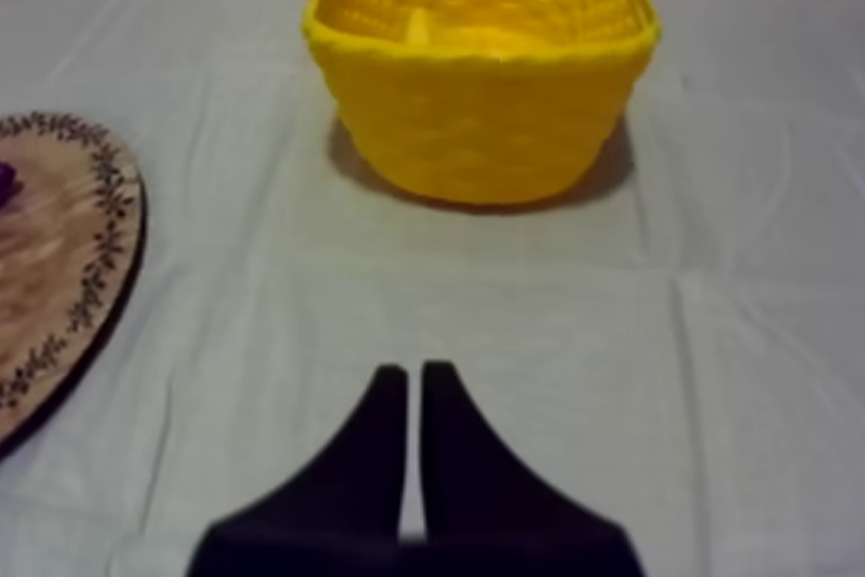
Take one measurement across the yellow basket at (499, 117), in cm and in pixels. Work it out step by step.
True size ≈ 15.2 cm
Edge pixels: (325, 76), (638, 76)
Apparent size = 638 − 325 = 313 px
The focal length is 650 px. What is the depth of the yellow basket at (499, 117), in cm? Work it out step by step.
Depth = focal length × true size ÷ apparent size = 650 × 15.2 ÷ 313 = 31.6 cm
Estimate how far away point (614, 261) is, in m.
0.337
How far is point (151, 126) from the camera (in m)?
0.410
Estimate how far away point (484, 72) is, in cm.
27.5
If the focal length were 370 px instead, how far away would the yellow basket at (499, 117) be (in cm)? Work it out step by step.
Depth = focal length × true size ÷ apparent size = 370 × 15.2 ÷ 313 = 18.0 cm
